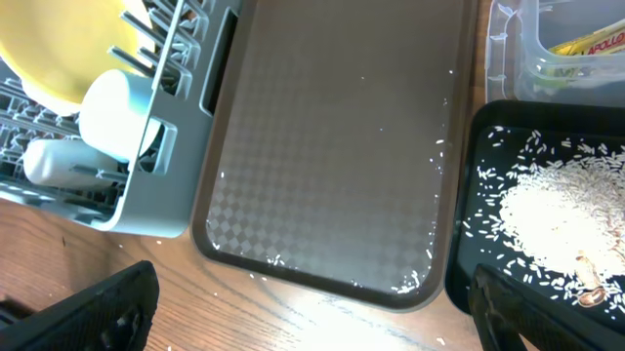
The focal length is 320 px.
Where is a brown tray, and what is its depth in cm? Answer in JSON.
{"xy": [326, 195], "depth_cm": 35.5}
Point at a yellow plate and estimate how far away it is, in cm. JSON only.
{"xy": [60, 33], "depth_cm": 38.4}
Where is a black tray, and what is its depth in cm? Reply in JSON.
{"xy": [589, 123], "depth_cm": 27.7}
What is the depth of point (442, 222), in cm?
30.2
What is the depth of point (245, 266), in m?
0.370
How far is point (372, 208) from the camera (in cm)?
33.3
